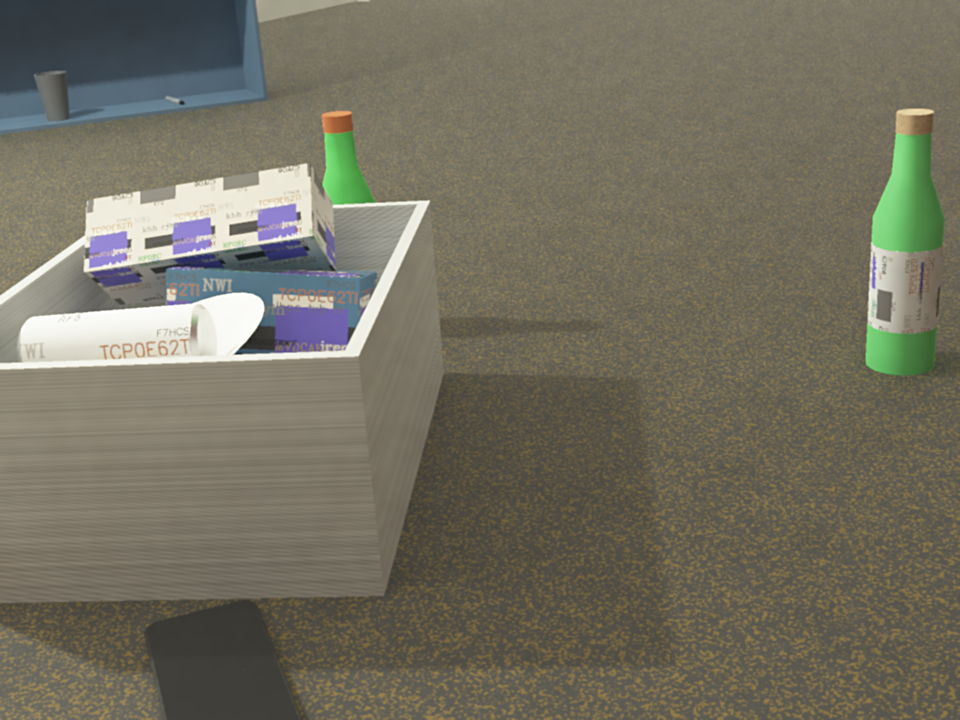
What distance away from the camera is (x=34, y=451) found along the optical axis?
78.5 cm

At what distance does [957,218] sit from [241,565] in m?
1.13

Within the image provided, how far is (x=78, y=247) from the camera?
1041 mm

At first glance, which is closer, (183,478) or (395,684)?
(395,684)

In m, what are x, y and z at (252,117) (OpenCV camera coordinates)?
(-0.507, -0.541, 2.716)

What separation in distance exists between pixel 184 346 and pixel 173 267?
18.2cm

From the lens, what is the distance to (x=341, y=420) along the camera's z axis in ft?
2.50

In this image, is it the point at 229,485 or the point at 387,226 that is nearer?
the point at 229,485

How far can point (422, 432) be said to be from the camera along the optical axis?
3.331ft

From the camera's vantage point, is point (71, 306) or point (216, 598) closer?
point (216, 598)

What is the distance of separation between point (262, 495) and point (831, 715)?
0.37 m

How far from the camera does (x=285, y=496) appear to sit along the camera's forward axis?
784mm

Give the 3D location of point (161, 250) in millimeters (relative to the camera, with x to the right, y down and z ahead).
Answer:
(-265, -91, 1013)

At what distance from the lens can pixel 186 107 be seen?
2.87 meters

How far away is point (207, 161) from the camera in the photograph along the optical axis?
226.6cm

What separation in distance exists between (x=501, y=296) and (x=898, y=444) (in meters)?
0.54

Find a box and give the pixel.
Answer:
(209, 230)

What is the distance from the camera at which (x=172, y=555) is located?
806 millimetres
